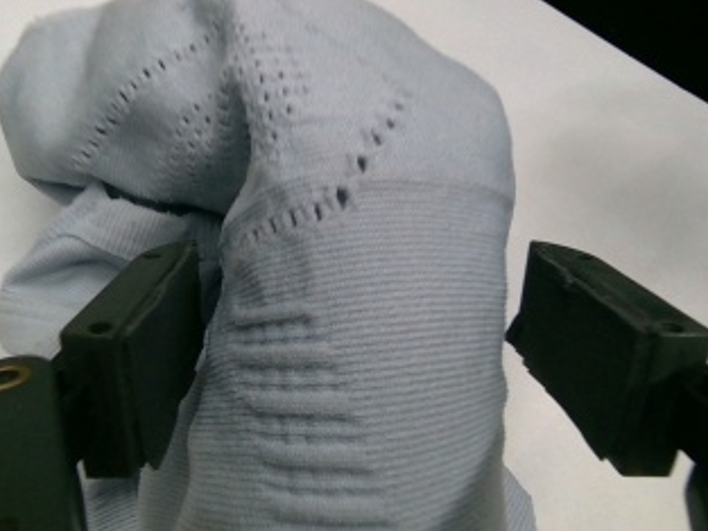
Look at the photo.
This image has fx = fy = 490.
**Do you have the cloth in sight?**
Yes

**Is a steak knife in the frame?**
No

